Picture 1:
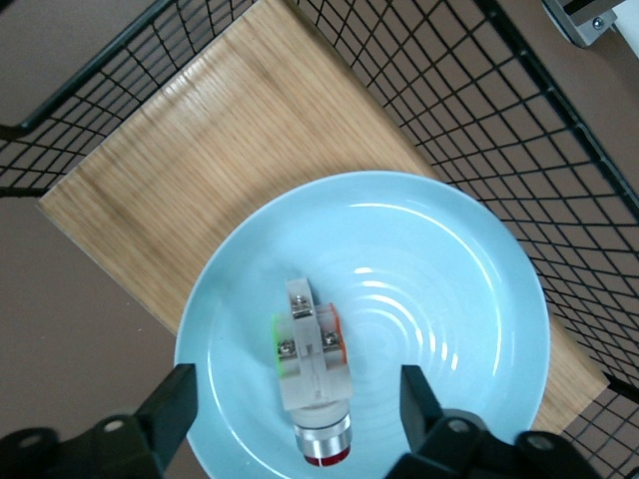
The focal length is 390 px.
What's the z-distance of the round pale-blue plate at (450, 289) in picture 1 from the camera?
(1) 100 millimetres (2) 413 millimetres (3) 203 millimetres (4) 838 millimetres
3
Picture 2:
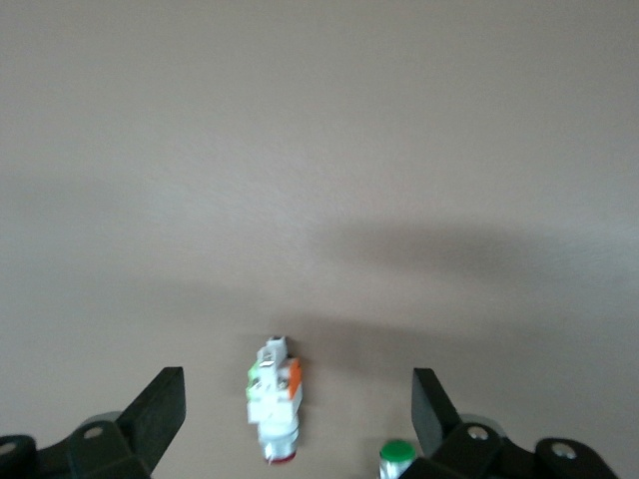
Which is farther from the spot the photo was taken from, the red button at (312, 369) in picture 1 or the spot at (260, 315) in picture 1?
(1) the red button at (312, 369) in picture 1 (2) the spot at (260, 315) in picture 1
2
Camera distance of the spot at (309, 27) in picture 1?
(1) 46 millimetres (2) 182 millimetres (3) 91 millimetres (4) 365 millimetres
2
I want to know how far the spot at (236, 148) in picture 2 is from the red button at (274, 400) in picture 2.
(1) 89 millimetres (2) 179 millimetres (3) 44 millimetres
2
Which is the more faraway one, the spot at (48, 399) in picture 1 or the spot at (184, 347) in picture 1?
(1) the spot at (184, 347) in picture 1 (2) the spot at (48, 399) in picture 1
2
